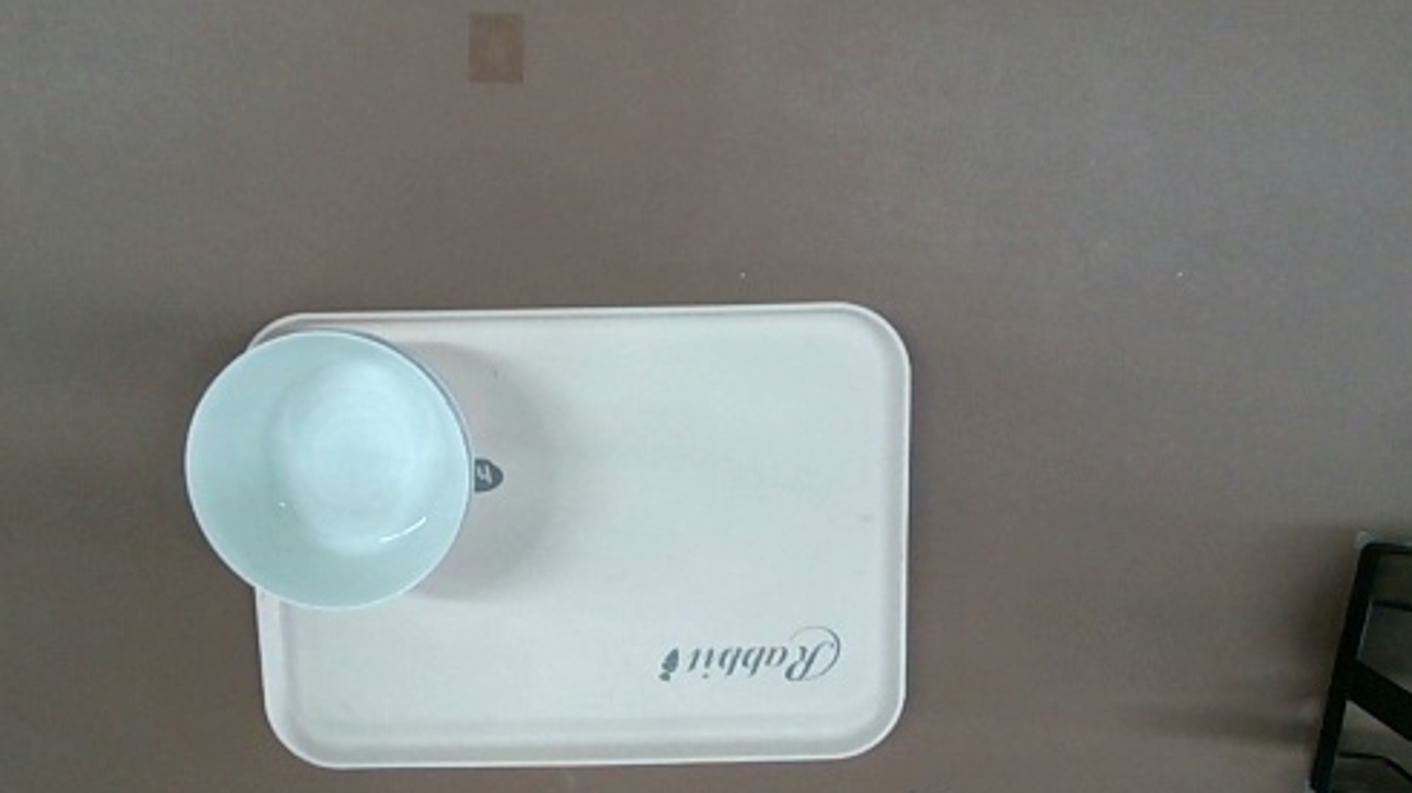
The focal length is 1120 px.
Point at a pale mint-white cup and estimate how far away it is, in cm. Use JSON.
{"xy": [329, 452], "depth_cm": 50.4}
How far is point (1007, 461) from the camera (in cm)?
52.1
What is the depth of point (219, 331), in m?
0.512
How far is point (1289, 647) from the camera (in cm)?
53.5
